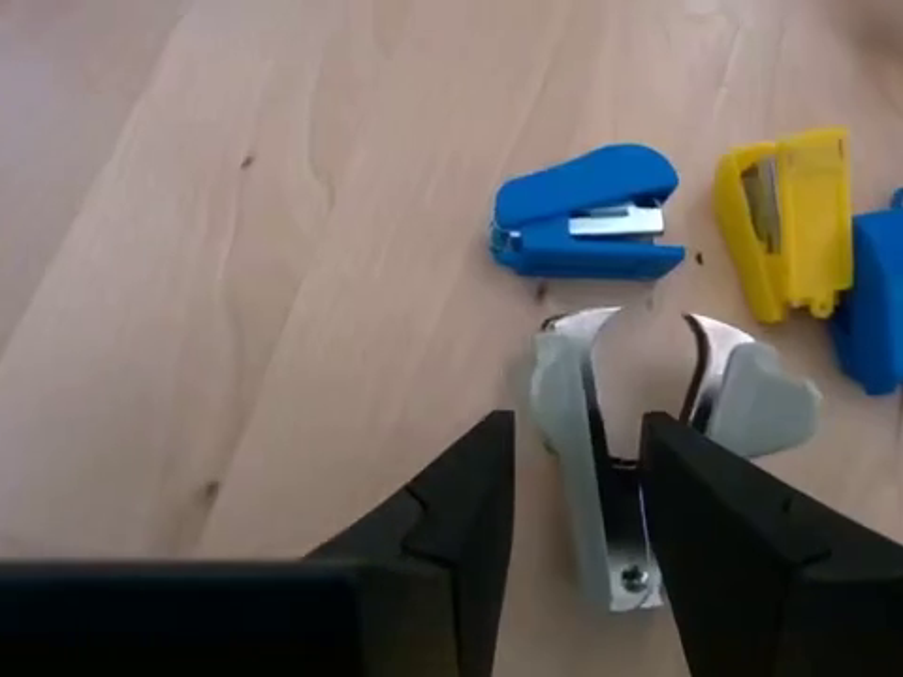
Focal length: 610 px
* **sideways move to the small blue oblong stapler near x=578, y=213 (centimetres; positive means right):** -0.1
* **EE vertical move in image to aim at the small blue oblong stapler near x=578, y=213:** up
* **TCP to the small blue oblong stapler near x=578, y=213 along tool axis (centimetres):** 2.6
